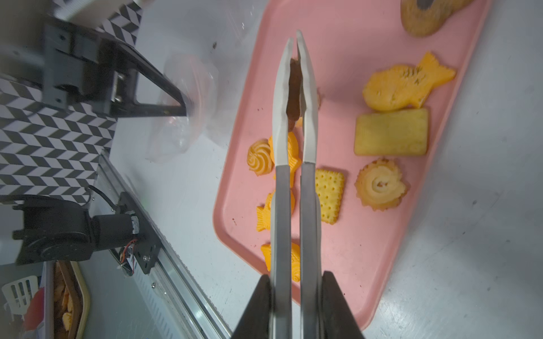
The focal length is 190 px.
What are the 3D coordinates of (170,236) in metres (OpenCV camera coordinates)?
(-0.193, 0.100, 0.331)

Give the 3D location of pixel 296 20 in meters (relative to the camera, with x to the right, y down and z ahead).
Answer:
(0.019, -0.174, 0.228)

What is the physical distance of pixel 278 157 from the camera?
8.9cm

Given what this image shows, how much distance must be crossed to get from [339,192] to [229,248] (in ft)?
0.505

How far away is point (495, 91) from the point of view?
0.136 metres

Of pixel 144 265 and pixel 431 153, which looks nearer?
pixel 431 153

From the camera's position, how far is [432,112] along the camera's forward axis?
0.490 feet

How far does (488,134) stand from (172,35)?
50.0 centimetres

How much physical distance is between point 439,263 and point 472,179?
6.4 cm

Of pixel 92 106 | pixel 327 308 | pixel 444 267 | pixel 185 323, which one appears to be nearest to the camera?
pixel 327 308

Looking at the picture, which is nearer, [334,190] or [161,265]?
[334,190]

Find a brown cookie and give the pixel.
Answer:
[295, 87]

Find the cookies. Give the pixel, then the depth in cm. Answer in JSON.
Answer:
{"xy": [390, 135], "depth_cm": 15.6}

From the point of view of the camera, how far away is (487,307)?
130mm

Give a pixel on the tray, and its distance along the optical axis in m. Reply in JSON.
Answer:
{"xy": [367, 264], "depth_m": 0.165}

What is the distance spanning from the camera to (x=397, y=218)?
0.157 m

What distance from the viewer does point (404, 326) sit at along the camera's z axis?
0.151 metres

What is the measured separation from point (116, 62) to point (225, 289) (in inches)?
10.70

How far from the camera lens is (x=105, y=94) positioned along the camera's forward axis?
18.8cm

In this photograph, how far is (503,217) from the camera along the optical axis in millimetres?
130
